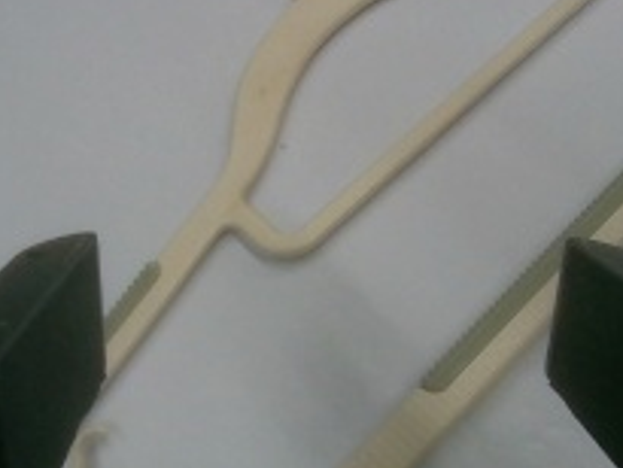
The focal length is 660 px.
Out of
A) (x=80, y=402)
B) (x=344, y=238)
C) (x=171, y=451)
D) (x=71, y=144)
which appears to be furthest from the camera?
(x=71, y=144)

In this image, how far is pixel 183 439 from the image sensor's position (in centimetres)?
16.3

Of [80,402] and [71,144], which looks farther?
[71,144]

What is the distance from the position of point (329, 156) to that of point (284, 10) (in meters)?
0.063

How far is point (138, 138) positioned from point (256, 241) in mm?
56

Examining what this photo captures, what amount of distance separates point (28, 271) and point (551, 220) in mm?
143

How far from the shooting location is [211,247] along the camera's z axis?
7.36 inches

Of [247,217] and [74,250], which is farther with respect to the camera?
[247,217]

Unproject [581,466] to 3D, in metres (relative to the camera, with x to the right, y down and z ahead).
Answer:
(0.061, 0.053, 0.154)

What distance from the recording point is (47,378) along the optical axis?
0.075m

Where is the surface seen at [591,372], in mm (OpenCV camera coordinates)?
(38, 19, 93)

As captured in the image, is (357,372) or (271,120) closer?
(357,372)

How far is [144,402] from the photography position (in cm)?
16.8

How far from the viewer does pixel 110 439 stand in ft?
0.539

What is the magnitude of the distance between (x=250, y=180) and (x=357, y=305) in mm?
49

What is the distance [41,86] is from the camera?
0.724 ft

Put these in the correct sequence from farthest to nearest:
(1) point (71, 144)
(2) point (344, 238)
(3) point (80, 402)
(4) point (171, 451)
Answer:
(1) point (71, 144) → (2) point (344, 238) → (4) point (171, 451) → (3) point (80, 402)

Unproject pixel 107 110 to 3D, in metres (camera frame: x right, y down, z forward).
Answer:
(-0.067, -0.041, 0.213)

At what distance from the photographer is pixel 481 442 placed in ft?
0.519

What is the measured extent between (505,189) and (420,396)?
6.4 centimetres

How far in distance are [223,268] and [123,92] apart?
7.6 centimetres

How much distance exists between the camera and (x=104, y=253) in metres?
0.189

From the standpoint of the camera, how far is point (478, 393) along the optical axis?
0.533 ft
